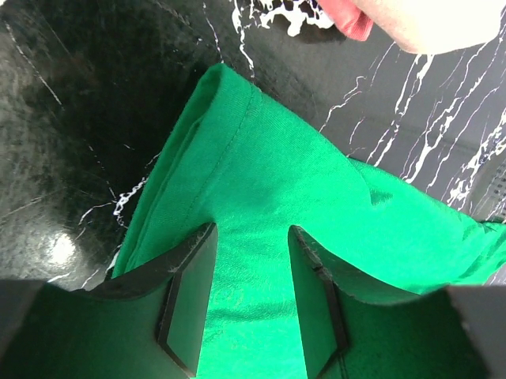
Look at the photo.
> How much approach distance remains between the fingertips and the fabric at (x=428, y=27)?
Roughly 0.035 meters.
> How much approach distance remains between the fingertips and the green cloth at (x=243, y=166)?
Roughly 0.014 meters.
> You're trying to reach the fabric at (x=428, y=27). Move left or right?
The answer is right.
